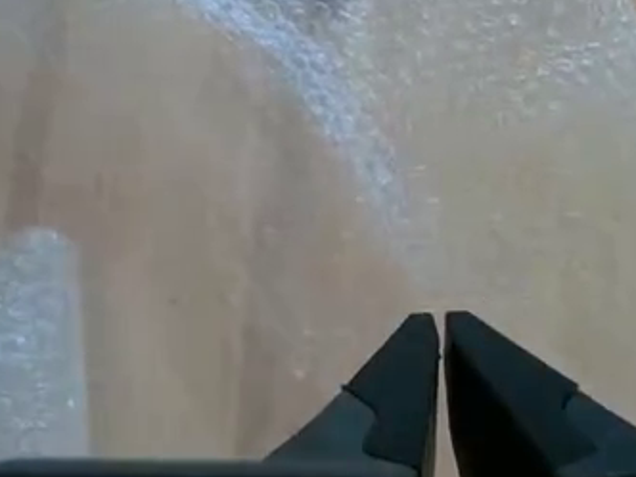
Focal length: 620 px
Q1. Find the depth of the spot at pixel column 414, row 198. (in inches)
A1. 9.9 in

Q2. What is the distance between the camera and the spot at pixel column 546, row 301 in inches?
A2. 9.3 in

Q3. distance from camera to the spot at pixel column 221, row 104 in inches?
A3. 10.6 in

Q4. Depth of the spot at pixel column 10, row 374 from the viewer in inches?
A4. 9.9 in

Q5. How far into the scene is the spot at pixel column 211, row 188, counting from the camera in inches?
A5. 10.3 in

